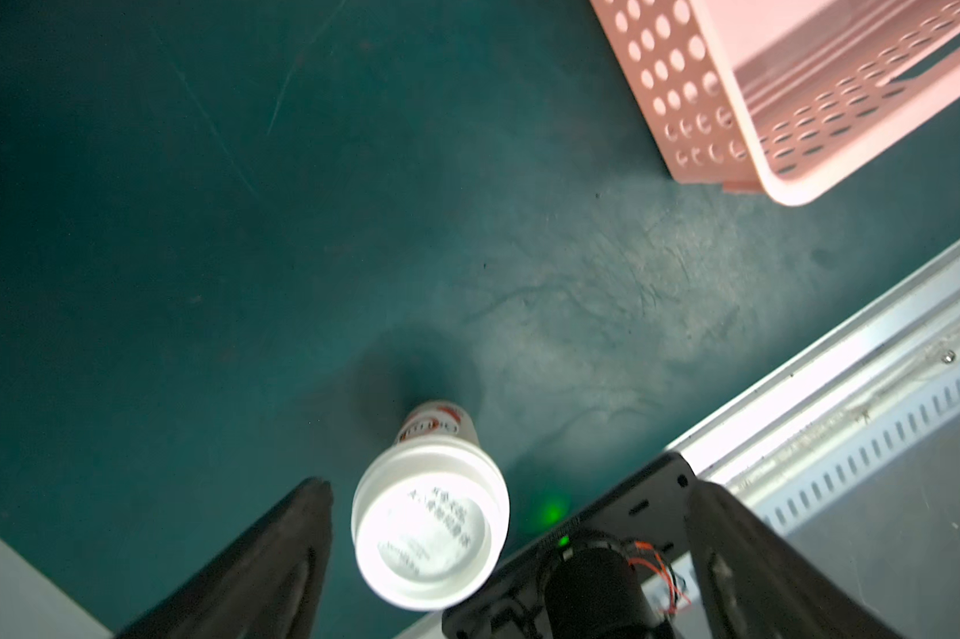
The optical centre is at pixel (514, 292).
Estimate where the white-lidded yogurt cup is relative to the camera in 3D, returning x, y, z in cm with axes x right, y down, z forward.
-3.5, 8.8, 16.7
